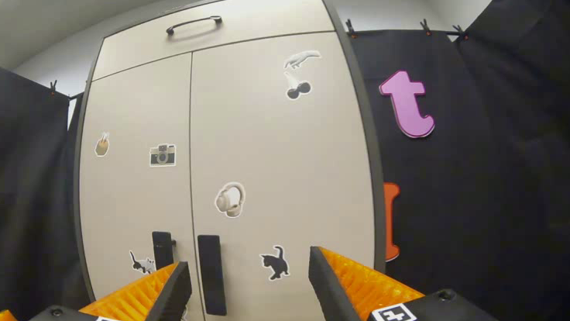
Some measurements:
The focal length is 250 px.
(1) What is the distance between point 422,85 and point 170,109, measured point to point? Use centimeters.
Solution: 84.8 cm
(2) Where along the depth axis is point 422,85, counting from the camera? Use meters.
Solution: 0.786 m
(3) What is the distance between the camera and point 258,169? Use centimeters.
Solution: 34.2 cm
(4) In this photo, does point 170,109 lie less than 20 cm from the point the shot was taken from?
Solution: nope
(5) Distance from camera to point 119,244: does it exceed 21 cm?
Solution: yep
